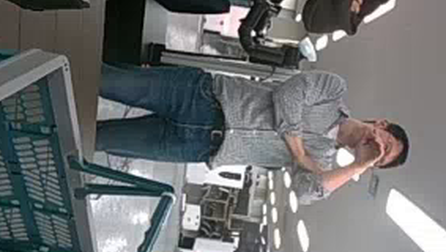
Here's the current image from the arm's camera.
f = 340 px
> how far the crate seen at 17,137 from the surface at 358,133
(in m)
roughly 1.226 metres
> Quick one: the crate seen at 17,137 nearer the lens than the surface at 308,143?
yes
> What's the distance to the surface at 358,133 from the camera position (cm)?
The camera is 134.7 centimetres from the surface at 358,133.
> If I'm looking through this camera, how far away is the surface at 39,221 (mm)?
Close to 465 millimetres.
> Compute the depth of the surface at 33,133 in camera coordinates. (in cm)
Depth: 39.3 centimetres.
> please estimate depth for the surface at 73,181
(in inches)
Its depth is about 16.4 inches.
